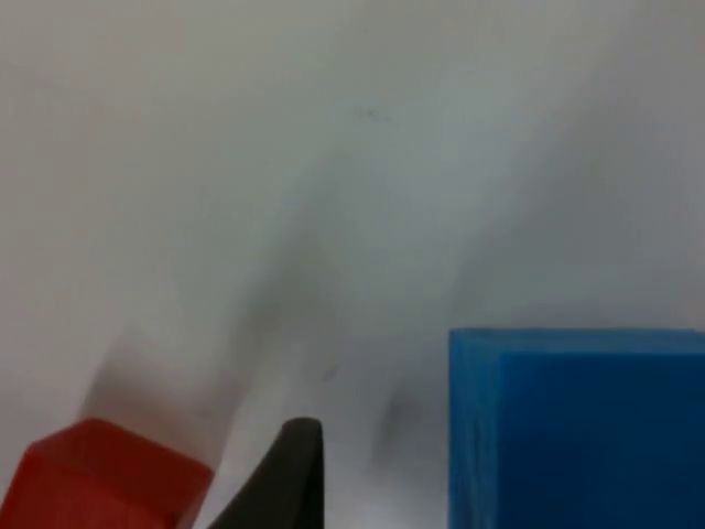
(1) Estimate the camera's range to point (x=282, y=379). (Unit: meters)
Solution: 0.147 m
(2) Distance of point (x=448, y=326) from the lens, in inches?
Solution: 5.8 in
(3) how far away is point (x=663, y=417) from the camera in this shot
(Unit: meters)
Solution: 0.098 m
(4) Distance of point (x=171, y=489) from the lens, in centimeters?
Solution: 12.7 cm
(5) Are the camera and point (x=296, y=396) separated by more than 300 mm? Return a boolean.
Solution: False
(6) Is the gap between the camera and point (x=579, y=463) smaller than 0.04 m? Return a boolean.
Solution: False
